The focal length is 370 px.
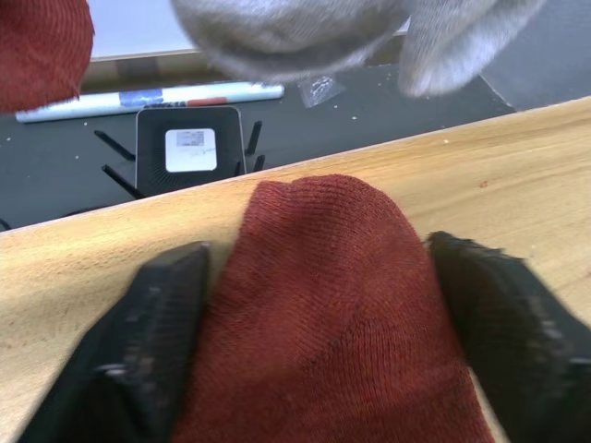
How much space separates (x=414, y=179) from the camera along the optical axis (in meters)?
0.127

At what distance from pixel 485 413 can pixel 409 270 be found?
3.5 cm

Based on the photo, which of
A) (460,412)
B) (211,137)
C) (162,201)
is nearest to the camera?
(460,412)

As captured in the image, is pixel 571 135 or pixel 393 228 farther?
pixel 571 135

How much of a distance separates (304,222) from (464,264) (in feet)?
0.136

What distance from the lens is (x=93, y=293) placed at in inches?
3.90

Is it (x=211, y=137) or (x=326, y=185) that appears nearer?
(x=326, y=185)

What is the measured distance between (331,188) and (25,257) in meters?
0.087

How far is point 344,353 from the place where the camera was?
0.285 ft

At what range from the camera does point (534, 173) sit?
135 mm

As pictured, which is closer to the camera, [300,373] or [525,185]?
[300,373]

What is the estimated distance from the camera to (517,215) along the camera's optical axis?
128mm

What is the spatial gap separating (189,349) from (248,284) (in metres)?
0.022

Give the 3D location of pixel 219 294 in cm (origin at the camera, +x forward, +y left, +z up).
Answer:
(9.2, 1.9, -1.8)

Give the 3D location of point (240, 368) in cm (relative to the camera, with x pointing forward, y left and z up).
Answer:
(8.3, 1.3, -3.3)

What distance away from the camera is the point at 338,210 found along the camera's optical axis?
99mm

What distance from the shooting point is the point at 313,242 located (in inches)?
3.87

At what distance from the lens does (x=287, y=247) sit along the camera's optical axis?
99 mm

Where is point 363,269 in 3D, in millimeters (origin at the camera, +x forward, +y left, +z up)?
(94, -17, -11)

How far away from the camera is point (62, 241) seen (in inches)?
4.09

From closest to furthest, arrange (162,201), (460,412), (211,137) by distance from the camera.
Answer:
(460,412)
(162,201)
(211,137)

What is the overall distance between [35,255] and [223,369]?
6.4 cm

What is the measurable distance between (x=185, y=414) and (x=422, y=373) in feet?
0.176
